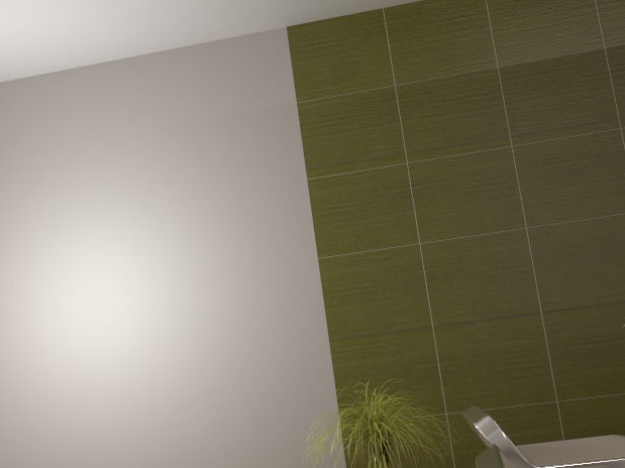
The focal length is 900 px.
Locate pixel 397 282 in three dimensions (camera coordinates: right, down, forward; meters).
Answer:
(0.42, 0.24, 4.52)

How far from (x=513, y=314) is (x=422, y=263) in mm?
497

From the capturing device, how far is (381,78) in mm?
4639

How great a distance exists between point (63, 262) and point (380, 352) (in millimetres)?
1766

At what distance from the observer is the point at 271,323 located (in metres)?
4.59

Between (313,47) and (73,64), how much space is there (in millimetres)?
1332

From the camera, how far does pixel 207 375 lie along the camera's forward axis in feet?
15.1

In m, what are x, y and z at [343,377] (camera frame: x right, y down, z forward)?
(0.15, 0.72, 4.50)

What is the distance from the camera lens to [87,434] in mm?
4675

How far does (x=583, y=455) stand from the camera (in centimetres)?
201

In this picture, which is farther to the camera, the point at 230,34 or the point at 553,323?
the point at 230,34

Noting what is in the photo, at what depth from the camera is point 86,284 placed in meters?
4.77

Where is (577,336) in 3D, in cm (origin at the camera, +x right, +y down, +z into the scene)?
(126, 49, 436)

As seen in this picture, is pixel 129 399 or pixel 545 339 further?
pixel 129 399

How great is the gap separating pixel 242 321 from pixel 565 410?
1625mm

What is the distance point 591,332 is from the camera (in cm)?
435

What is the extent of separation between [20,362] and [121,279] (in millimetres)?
711

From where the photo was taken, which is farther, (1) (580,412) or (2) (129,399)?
(2) (129,399)

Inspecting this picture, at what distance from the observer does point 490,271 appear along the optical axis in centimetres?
445

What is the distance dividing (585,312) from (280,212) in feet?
5.15

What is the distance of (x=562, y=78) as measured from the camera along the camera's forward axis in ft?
14.8
